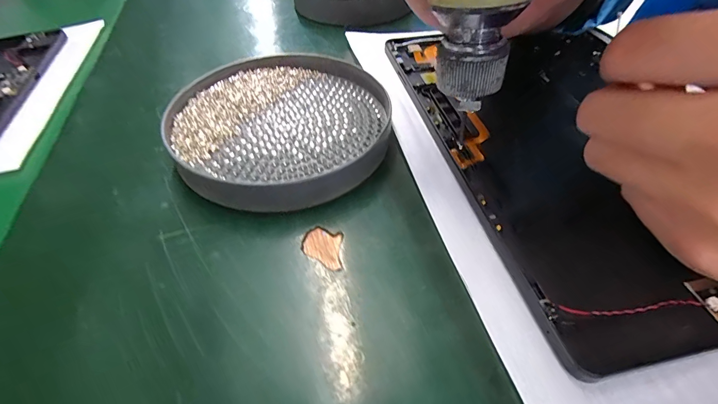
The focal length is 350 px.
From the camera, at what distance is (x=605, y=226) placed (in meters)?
0.159

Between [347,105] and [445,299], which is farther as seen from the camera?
[347,105]

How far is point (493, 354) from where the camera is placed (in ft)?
0.386

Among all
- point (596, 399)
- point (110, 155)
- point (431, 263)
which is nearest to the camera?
point (596, 399)

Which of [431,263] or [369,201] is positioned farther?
[369,201]

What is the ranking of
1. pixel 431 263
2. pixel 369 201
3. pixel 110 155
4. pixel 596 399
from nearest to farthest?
1. pixel 596 399
2. pixel 431 263
3. pixel 369 201
4. pixel 110 155

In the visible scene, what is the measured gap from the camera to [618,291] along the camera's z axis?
0.138 metres

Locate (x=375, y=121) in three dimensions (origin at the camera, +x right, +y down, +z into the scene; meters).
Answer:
(0.009, -0.044, 0.191)

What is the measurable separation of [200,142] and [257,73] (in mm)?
67

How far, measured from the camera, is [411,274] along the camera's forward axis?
0.452 feet

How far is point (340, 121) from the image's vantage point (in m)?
0.192

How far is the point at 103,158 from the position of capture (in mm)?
182

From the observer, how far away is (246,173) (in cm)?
16.5

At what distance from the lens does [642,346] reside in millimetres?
118

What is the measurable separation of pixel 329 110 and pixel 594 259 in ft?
0.492

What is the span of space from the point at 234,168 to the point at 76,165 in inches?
3.31

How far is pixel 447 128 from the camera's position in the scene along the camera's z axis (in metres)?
0.196

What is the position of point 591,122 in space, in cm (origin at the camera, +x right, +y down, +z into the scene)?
(9.1, -3.1, 13.7)

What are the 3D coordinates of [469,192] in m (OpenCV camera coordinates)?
(0.054, -0.005, 0.172)

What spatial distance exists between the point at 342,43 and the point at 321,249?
0.189 metres

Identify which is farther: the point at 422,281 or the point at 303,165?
the point at 303,165

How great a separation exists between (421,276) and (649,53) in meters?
0.107
